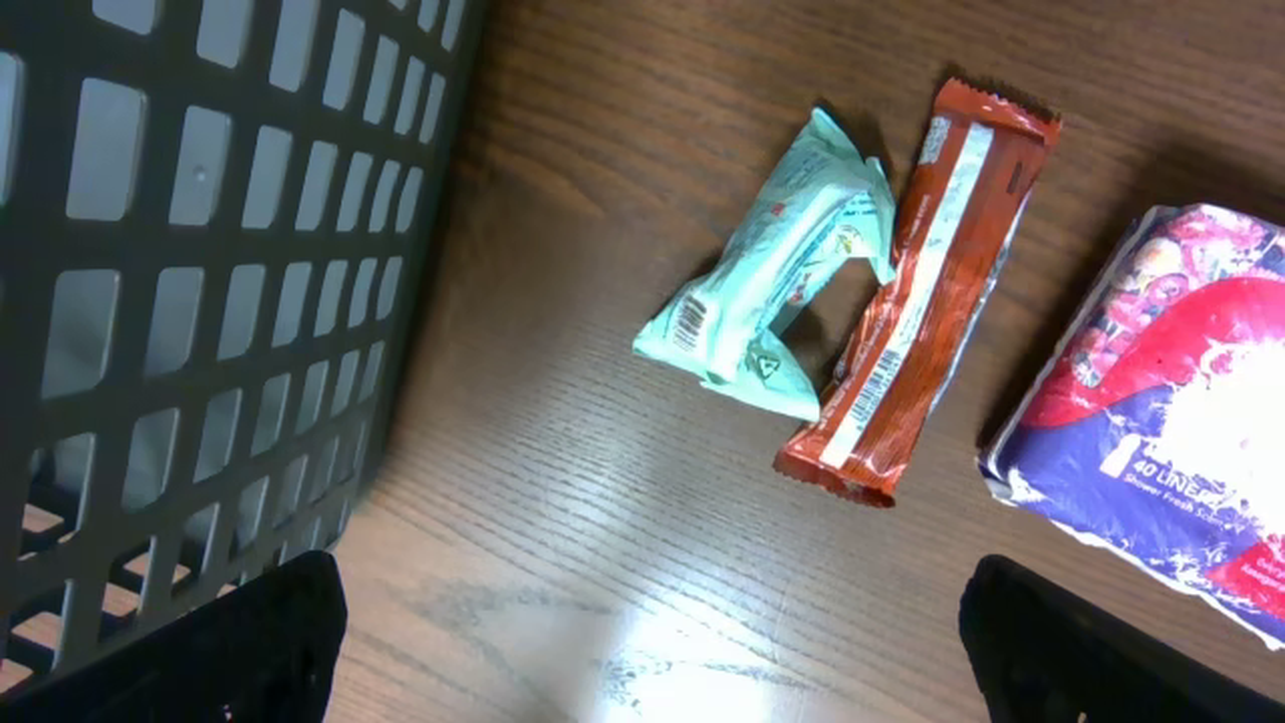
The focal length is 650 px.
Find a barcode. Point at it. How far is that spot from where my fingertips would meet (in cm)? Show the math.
Where the fingertips would meet: pixel (641, 593), depth ≈ 9.5 cm
Barcode: pixel (876, 384), depth ≈ 26.1 cm
Ahead = object depth - fingertip depth = 26.1 - 9.5 = 16.6 cm
Right of the fingertips ≈ 9.2 cm
Down from the fingertips ≈ -2.5 cm
Distance = √(ahead² + right² + down²) = √(16.6² + 9.2² + (-2.5)²) = 19.1 cm
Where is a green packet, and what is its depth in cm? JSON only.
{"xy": [818, 219], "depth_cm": 23.9}
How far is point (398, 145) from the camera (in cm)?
23.2
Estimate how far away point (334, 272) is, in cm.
21.4
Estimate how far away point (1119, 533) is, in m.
0.231
